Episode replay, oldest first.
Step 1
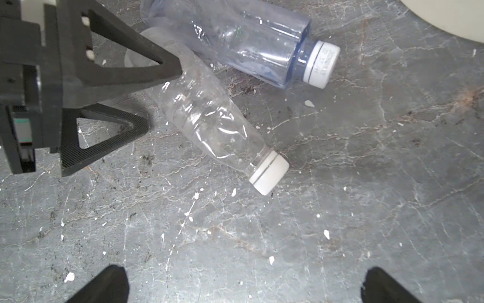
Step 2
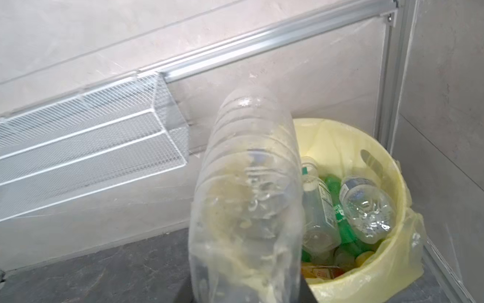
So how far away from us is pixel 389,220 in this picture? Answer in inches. Around 11.3in
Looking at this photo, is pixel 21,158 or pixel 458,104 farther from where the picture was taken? Pixel 21,158
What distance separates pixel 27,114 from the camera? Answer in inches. Around 17.6in
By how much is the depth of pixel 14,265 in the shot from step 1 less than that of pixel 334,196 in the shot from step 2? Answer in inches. 6.0in
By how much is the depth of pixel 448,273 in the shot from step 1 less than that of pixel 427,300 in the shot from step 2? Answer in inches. 11.0in
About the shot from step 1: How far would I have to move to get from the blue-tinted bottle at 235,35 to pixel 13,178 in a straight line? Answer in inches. Around 12.0in
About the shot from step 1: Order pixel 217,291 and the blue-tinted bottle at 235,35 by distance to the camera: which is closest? The blue-tinted bottle at 235,35
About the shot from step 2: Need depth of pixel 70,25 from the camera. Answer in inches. Around 15.5in
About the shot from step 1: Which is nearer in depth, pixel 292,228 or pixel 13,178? Pixel 292,228
